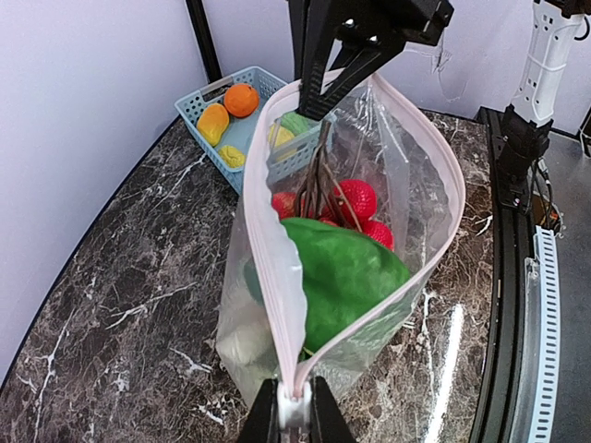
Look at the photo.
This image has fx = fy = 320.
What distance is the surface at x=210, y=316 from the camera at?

~16.6 in

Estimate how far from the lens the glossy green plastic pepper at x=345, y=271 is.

~5.8 in

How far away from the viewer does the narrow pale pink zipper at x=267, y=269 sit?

~4.1 in

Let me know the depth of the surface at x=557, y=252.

~15.5 in

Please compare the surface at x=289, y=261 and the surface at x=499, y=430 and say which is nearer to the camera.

the surface at x=289, y=261

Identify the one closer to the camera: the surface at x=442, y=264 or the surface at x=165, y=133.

the surface at x=442, y=264

